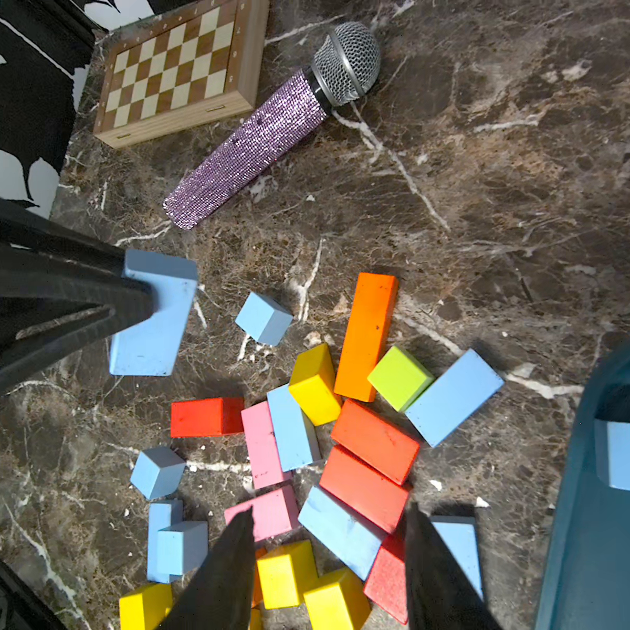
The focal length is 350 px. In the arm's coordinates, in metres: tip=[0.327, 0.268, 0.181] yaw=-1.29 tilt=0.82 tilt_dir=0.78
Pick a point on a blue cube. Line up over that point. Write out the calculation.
Blue cube: pixel (262, 318)
Where the gripper would land: (440, 458)
Gap right in the image: about -0.130 m
Gap up in the image: about 0.098 m
Image right, in the arm's axes = (cos(yaw), sin(yaw)) = (cos(-1.29), sin(-1.29)) = (0.277, -0.961)
Image up, in the arm's axes = (-sin(yaw), cos(yaw)) = (0.961, 0.277)
Move = gap right * image right + gap up * image up = -0.130 * (0.277, -0.961) + 0.098 * (0.961, 0.277) = (0.058, 0.152) m
Goal = tip + move = (0.327, 0.268) + (0.058, 0.152) = (0.385, 0.420) m
Distance to move = sqrt(0.058^2 + 0.152^2) = 0.163 m
Lined up before the move (within 0.02 m)? 0.163 >= 0.02, so no
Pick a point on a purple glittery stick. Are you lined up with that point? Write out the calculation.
Purple glittery stick: pixel (290, 114)
Where the gripper would land: (440, 458)
Gap right in the image: about -0.099 m
Gap up in the image: about 0.261 m
Image right, in the arm's axes = (cos(yaw), sin(yaw)) = (cos(-1.29), sin(-1.29)) = (0.277, -0.961)
Image up, in the arm's axes = (-sin(yaw), cos(yaw)) = (0.961, 0.277)
Move = gap right * image right + gap up * image up = -0.099 * (0.277, -0.961) + 0.261 * (0.961, 0.277) = (0.223, 0.167) m
Goal = tip + move = (0.327, 0.268) + (0.223, 0.167) = (0.550, 0.435) m
Distance to move = sqrt(0.223^2 + 0.167^2) = 0.279 m
Lined up (within 0.02 m)? 0.279 >= 0.02, so no
